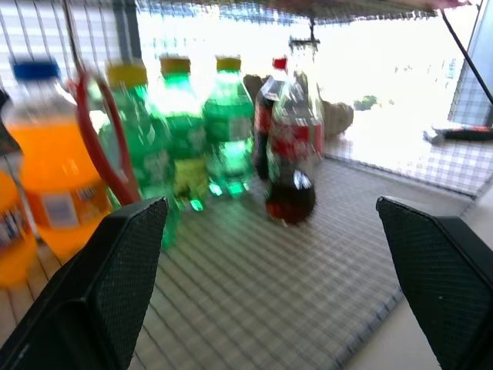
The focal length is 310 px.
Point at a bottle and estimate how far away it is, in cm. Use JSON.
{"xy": [228, 107], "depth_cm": 33.4}
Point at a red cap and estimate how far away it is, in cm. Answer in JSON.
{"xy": [280, 62], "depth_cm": 31.2}
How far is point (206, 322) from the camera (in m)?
0.210
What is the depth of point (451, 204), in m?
0.360
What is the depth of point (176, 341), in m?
0.197
